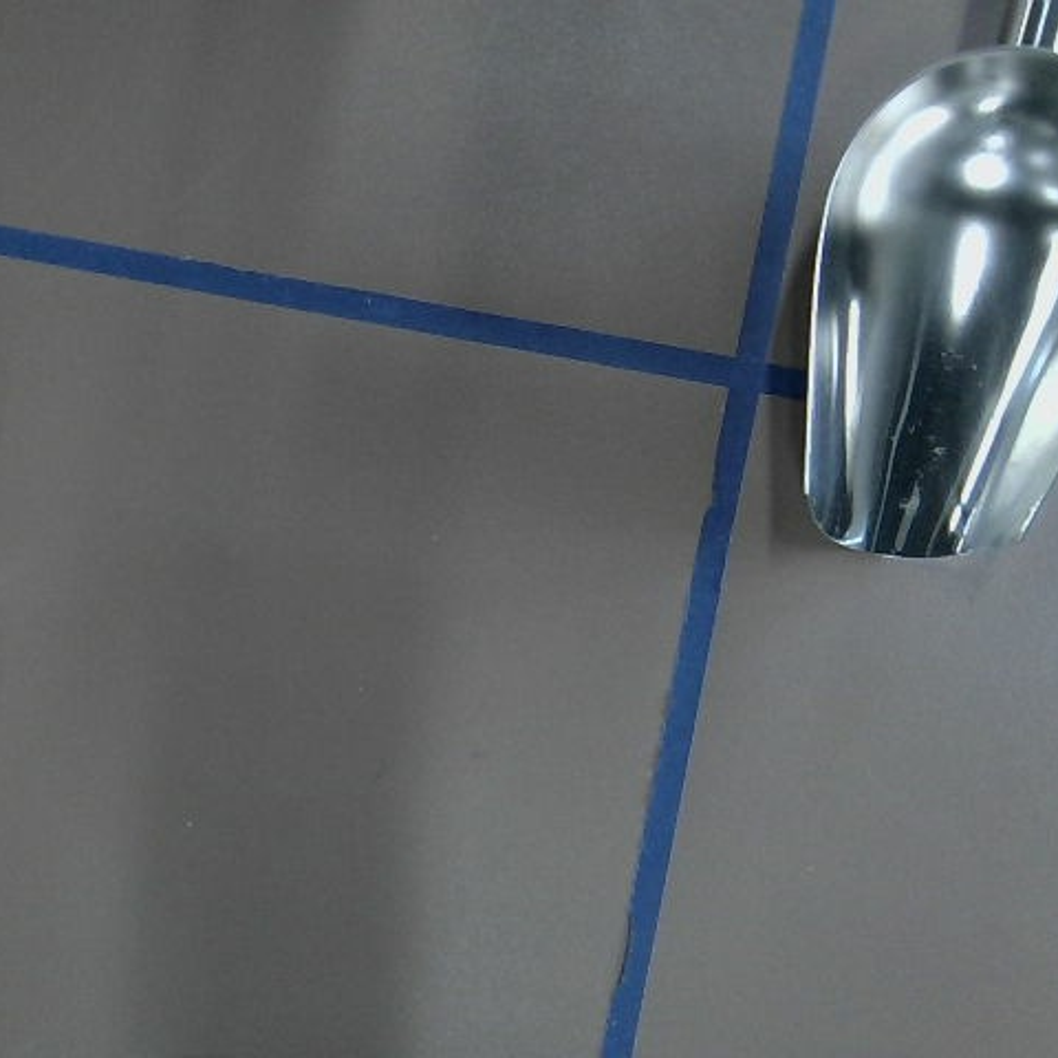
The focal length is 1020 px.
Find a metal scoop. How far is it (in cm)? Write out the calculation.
Position in the image: (984, 270)
Edge pixels: (970, 549), (993, 49)
Apparent size = √((993 − 970)² + (549 − 49)²) = 501 px
True size ≈ 14.5 cm
Depth = focal length × true size ÷ apparent size = 1020 × 14.5 ÷ 501 = 29.5 cm
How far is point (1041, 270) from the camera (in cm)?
30.1
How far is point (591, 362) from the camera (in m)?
0.337
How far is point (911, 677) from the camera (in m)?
0.333
